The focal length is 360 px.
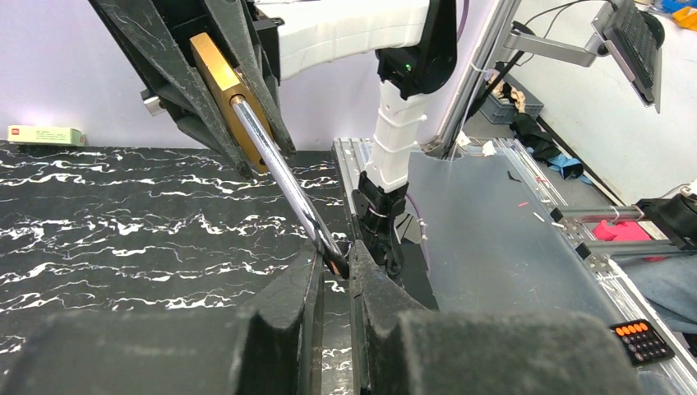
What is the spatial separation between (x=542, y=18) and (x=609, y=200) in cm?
142.9

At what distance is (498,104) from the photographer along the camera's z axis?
8.366ft

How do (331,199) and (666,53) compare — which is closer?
(331,199)

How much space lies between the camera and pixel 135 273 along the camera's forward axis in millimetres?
582

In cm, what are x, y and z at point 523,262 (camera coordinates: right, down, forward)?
(38.6, 13.0, 75.0)

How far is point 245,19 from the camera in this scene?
174 mm

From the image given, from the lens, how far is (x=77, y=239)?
0.610 metres

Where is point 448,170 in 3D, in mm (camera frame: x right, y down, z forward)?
(277, -79, 925)

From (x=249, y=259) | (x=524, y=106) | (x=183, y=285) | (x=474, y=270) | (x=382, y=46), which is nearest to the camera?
(x=382, y=46)

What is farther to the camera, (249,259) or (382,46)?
(249,259)

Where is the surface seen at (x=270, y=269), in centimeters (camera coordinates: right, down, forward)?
(-12.7, 12.2, 63.5)

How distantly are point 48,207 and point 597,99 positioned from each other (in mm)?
2896

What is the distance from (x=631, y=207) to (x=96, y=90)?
129.2 cm

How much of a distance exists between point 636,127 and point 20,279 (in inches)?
111.95

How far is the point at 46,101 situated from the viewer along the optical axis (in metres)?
0.720

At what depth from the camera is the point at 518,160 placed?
3.339 ft

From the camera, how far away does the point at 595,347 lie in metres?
0.035

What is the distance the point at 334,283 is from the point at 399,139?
27.6cm

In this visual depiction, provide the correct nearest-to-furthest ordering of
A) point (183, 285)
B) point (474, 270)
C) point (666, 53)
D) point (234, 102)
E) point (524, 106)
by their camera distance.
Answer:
point (234, 102) → point (183, 285) → point (474, 270) → point (666, 53) → point (524, 106)

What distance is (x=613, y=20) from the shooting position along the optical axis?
589 millimetres

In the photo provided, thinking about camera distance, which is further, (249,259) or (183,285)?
(249,259)

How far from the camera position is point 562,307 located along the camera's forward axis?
68.5 centimetres

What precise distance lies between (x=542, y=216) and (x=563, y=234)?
2.43 inches
